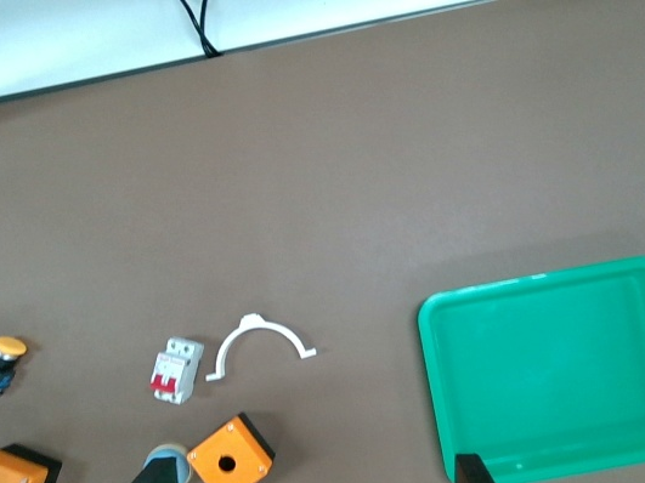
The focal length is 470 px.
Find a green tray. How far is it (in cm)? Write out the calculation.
Pixel: (559, 379)
Opposite edges: (540, 275), (576, 473)
Apparent span = √((576 - 540)² + (473 - 275)²) = 201 px
Physical span ≈ 26.1 cm
Depth = focal length × physical span / apparent span = 470 × 26.1 / 201 = 61.0 cm
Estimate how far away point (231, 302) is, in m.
0.645
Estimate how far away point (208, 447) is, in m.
0.580
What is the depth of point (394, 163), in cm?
64.1
